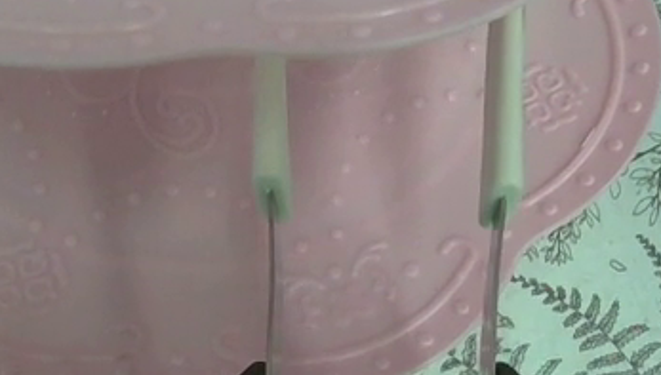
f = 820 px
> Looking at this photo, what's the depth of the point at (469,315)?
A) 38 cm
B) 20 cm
B) 20 cm
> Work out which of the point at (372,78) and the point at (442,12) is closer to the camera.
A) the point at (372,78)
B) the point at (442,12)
B) the point at (442,12)
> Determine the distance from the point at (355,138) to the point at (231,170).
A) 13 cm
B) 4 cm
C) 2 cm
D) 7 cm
B) 4 cm
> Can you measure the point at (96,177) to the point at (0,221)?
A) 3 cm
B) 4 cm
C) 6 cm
A) 3 cm
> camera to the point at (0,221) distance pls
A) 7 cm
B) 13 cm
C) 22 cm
C) 22 cm
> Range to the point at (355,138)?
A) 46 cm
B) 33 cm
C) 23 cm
C) 23 cm
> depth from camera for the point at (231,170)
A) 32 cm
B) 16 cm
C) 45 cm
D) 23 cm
D) 23 cm
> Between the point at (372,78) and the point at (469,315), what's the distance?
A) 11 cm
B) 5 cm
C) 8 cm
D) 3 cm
C) 8 cm
